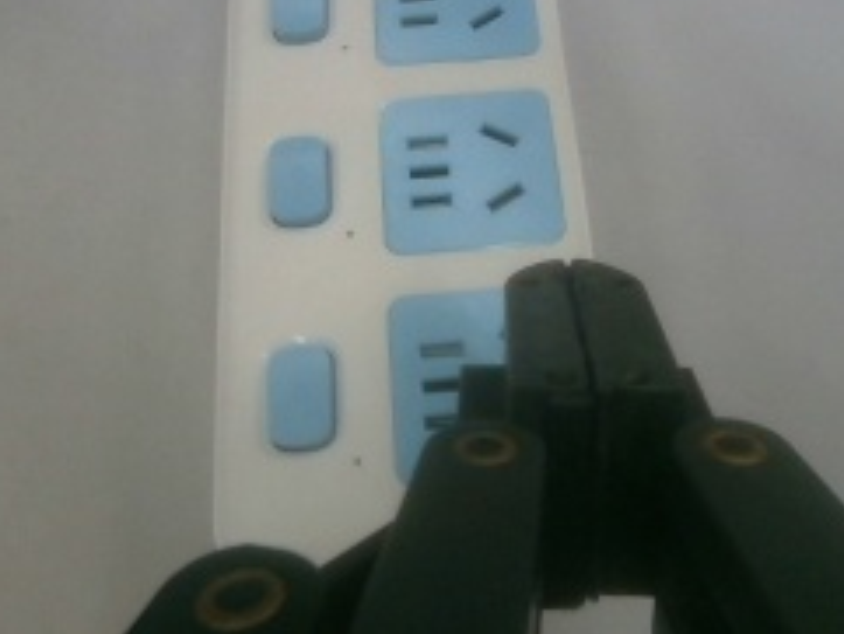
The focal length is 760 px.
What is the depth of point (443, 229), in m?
0.146
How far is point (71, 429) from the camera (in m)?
0.161
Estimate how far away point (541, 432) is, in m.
0.077
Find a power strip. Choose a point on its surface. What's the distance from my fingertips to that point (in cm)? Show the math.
Where the fingertips would meet: at (559, 317), depth ≈ 11.2 cm
Power strip: at (404, 176), depth ≈ 15.0 cm
Ahead = object depth − fingertip depth = 15.0 − 11.2 = 3.8 cm
Right of the fingertips ≈ -2.7 cm
Down from the fingertips ≈ -2.5 cm
Distance = √(ahead² + right² + down²) = √(3.8² + (-2.7)² + (-2.5)²) = 5.3 cm
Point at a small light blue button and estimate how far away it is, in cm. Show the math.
Position in the image: (302, 366)
Opposite edges: (301, 345), (301, 450)
Size in the image = 450 − 345 = 105 px
Actual size ≈ 1.8 cm
Depth = focal length × actual size ÷ size in the image = 760 × 1.8 ÷ 105 = 13.0 cm
